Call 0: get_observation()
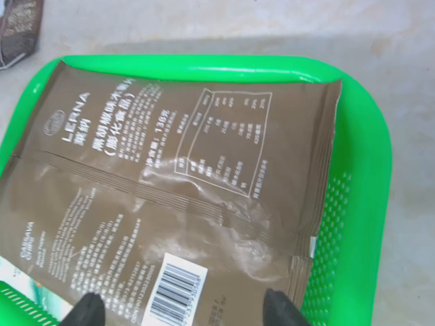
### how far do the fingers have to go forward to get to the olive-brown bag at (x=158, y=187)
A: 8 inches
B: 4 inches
B

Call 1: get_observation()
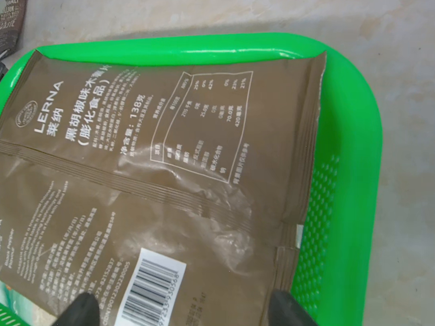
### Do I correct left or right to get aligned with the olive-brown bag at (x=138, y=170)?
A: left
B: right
A

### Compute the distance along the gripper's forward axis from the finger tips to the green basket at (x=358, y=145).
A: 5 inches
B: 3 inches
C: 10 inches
B

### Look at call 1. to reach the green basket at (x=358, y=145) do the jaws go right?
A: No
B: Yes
B

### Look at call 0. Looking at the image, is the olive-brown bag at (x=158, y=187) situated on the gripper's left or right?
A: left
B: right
A

